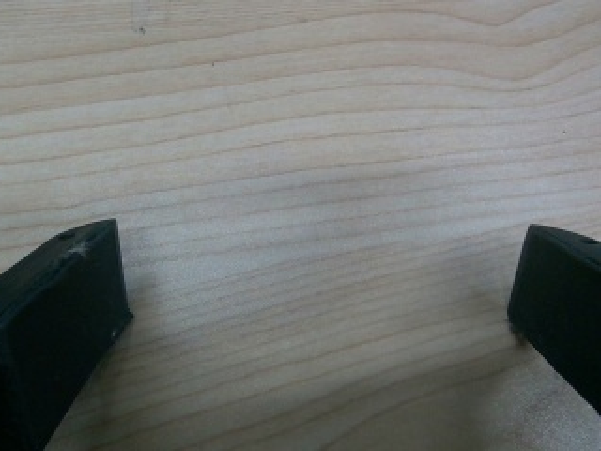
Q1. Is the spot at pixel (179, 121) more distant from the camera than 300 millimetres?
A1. No

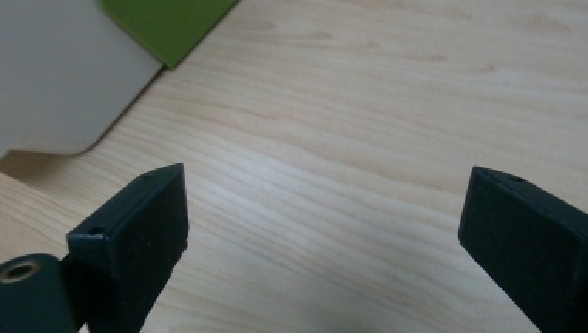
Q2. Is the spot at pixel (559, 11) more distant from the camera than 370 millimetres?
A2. No

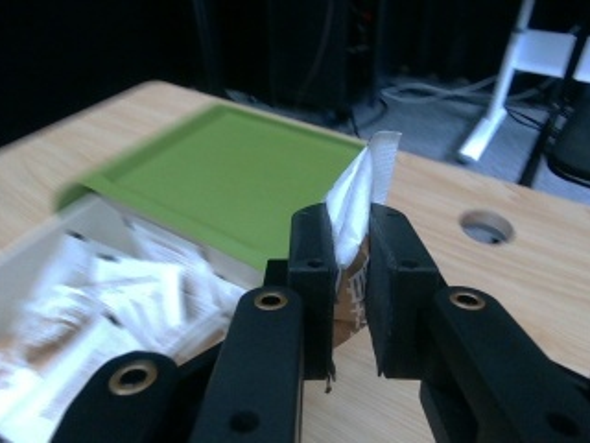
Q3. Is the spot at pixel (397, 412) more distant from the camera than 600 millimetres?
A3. No

